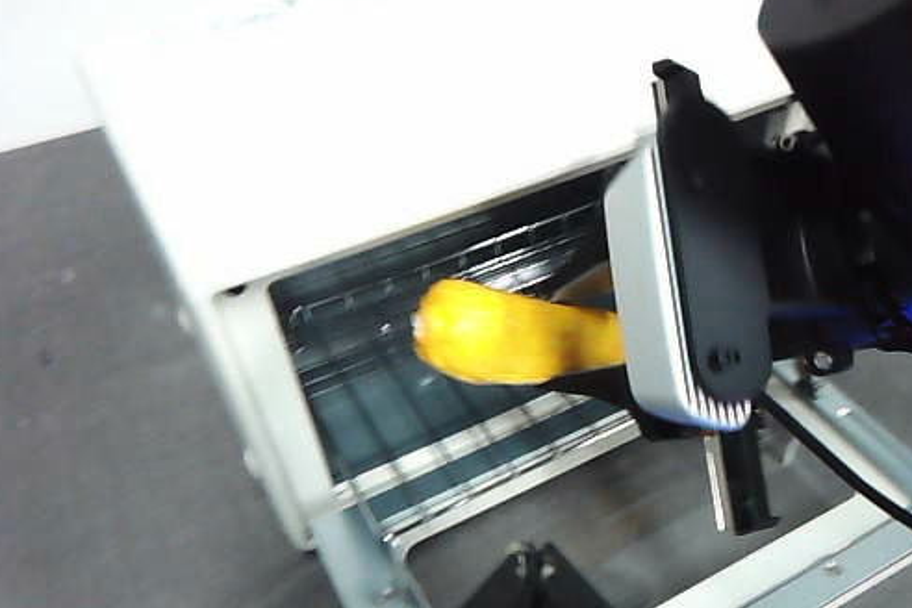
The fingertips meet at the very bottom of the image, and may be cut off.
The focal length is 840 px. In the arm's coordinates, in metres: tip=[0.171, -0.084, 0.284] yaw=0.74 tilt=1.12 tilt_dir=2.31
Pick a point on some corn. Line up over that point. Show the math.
Corn: at (512, 336)
Where the gripper would land: below the image
Offset right in the image ≈ -0.009 m
Offset up in the image ≈ 0.143 m
Image right, in the arm's axes = (cos(yaw), sin(yaw)) = (cos(0.74), sin(0.74)) = (0.738, 0.674)
Image up, in the arm's axes = (-sin(yaw), cos(yaw)) = (-0.674, 0.738)
Move = offset right · image right + offset up · image up = -0.009 · (0.738, 0.674) + 0.143 · (-0.674, 0.738) = (-0.103, 0.099) m
Target = tip + move = (0.171, -0.084) + (-0.103, 0.099) = (0.068, 0.015) m
Length of the move = √((-0.103)² + 0.099²) = 0.143 m
Lined up to begin with (within 0.02 m)? 0.143 ≥ 0.02, so no
